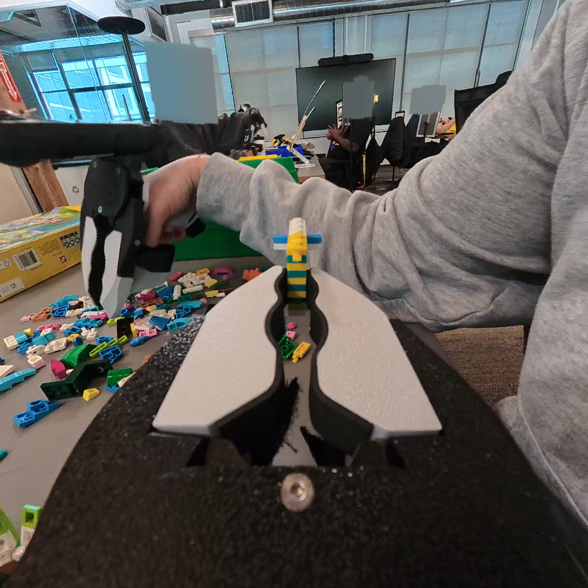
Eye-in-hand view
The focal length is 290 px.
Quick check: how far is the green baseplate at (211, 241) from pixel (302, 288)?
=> 362 mm.
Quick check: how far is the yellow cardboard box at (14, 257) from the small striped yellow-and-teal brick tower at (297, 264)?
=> 481 mm.
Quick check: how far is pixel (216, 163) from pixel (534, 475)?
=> 319 mm.
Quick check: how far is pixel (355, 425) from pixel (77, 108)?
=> 6906 mm.
